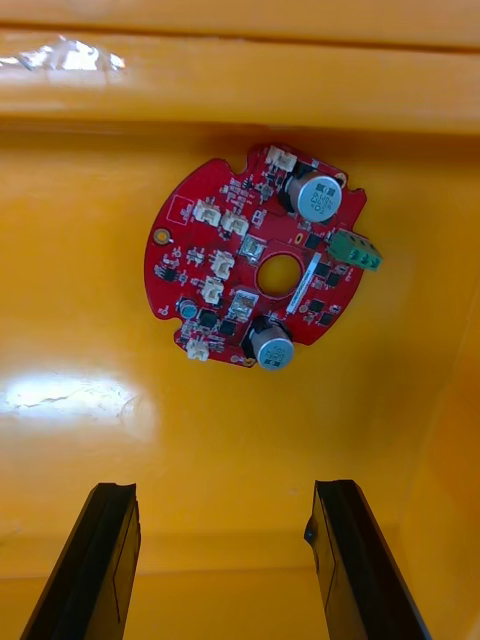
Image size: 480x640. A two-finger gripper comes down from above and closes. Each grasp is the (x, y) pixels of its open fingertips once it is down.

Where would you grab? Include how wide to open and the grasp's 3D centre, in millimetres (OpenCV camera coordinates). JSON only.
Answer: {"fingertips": [[179, 268], [250, 283]], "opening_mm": 29, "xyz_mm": [-6, -13, 151]}

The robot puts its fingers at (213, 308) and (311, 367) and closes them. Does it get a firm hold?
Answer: Yes

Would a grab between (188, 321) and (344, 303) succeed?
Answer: No

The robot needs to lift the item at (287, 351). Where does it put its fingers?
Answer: [[221, 365], [314, 318]]

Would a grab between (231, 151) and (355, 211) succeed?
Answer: Yes

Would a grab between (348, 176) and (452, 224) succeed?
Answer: No

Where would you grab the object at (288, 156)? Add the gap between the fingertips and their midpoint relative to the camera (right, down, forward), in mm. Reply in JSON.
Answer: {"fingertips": [[270, 234], [323, 130]], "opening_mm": 39, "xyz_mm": [23, -44, 138]}

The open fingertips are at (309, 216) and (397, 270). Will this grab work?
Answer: No

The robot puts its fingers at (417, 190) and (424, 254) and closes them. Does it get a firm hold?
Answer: No

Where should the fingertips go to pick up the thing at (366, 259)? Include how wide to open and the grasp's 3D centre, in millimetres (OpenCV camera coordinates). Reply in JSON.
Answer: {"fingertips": [[338, 284], [368, 207]], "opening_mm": 33, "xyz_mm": [48, -25, 155]}

